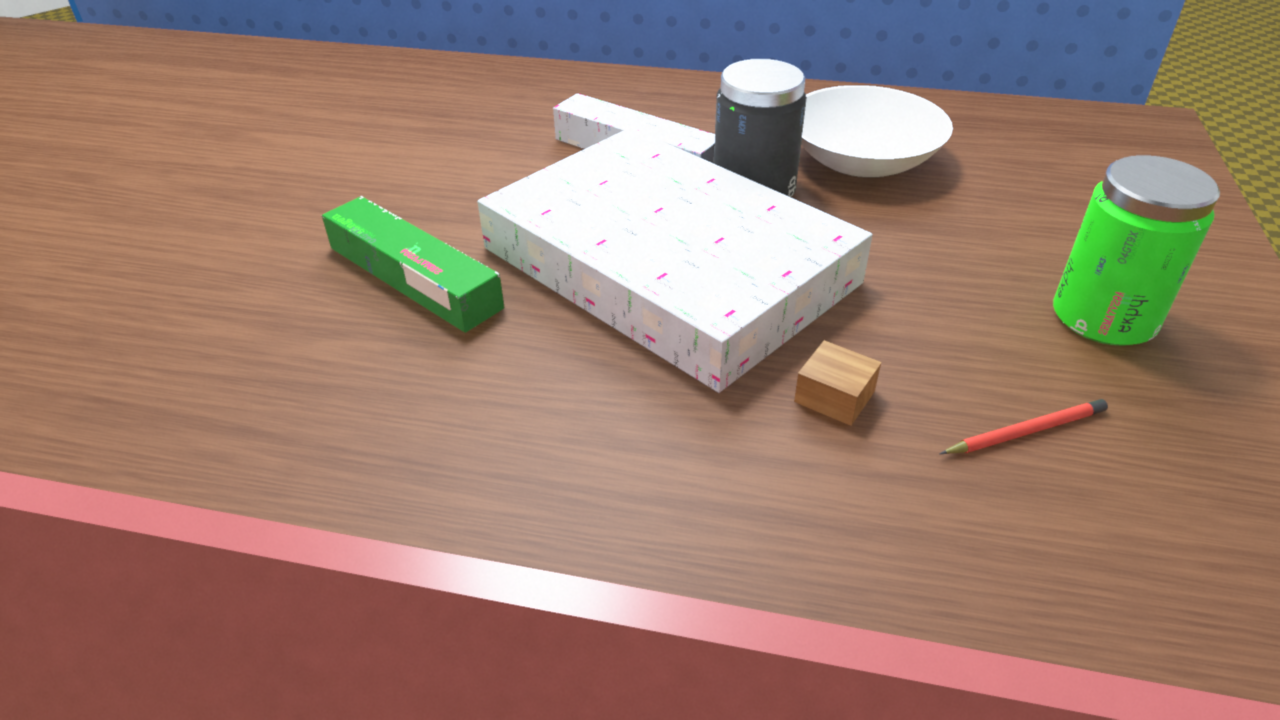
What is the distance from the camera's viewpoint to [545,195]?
0.783 m

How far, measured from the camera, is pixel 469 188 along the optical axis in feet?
2.935

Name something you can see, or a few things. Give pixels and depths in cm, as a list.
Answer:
- jar (1135, 248): 63.6 cm
- box (676, 252): 71.2 cm

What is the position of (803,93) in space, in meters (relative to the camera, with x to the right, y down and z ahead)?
(0.152, -0.248, 0.814)

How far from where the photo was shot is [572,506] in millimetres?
580

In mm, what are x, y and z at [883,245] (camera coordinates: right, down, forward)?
(224, -105, 807)

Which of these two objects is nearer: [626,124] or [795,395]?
[795,395]

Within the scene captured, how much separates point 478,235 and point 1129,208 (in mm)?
542

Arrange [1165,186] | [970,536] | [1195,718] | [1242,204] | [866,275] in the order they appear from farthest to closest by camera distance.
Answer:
[1242,204] → [866,275] → [1165,186] → [970,536] → [1195,718]

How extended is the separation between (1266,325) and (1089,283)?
17.1 cm

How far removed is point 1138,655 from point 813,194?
0.518 meters

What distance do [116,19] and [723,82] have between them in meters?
1.212

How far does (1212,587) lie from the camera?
0.527 metres

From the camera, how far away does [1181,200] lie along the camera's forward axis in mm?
614

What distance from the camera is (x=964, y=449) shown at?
1.988 ft

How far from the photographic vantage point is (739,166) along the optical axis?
2.715ft

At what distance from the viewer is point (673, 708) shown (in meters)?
0.425

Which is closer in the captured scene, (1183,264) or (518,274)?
(1183,264)
